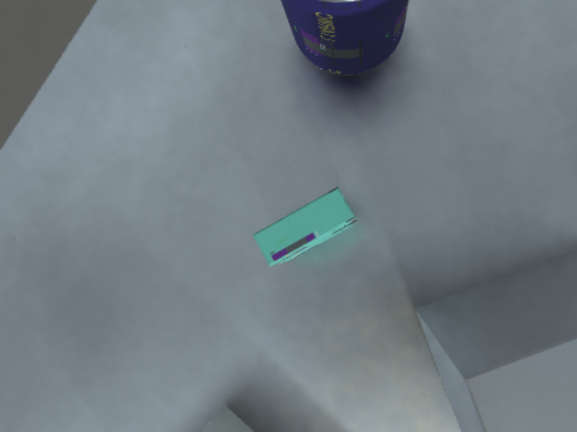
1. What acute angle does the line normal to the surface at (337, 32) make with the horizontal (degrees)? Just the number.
0
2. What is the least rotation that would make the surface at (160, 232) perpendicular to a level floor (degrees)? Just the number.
90
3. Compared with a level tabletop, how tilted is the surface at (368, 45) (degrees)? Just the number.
90
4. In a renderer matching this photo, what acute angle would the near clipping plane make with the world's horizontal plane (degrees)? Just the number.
7
